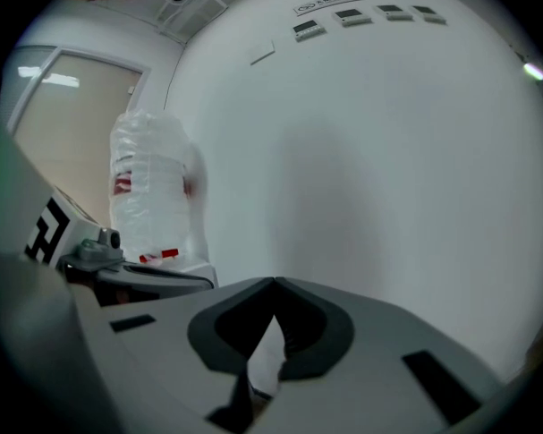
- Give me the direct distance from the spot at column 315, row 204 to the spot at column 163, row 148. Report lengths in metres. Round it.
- about 0.41 meters
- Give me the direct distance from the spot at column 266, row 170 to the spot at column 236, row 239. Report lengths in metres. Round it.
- about 0.18 meters
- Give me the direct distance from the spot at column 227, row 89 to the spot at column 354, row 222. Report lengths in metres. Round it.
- about 0.52 meters
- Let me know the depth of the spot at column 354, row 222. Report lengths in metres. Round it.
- about 0.20 meters
